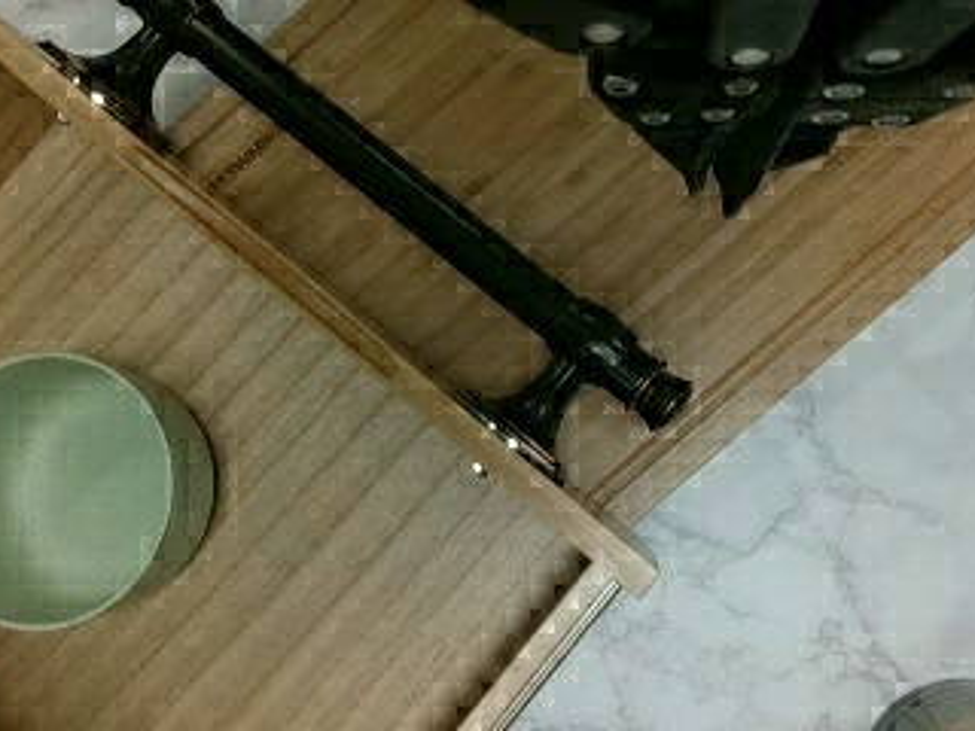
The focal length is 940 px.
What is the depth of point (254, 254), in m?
0.363
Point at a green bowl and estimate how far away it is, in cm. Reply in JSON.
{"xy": [50, 491], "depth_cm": 42.4}
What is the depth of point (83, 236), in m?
0.444
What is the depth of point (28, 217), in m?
0.448
